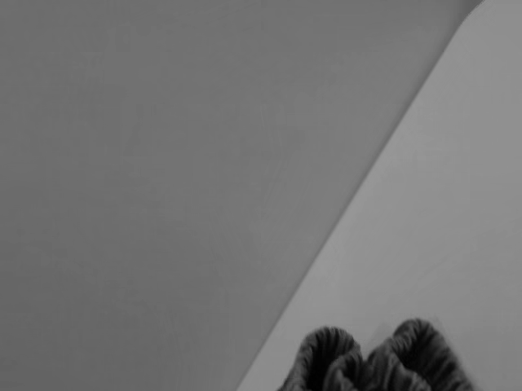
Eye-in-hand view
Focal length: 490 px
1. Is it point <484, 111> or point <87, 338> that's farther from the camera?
Point <87, 338>.
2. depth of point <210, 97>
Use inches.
Approximately 13.6 inches.
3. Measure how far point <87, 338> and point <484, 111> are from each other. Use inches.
Approximately 12.8 inches.
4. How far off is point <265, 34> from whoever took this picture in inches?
Approximately 13.5 inches.
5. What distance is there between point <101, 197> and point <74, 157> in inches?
Approximately 1.3 inches.
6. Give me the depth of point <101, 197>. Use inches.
Approximately 13.6 inches.
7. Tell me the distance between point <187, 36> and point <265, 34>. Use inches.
Approximately 2.1 inches.
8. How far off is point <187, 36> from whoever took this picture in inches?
Approximately 12.9 inches.
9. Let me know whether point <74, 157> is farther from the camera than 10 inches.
Yes.
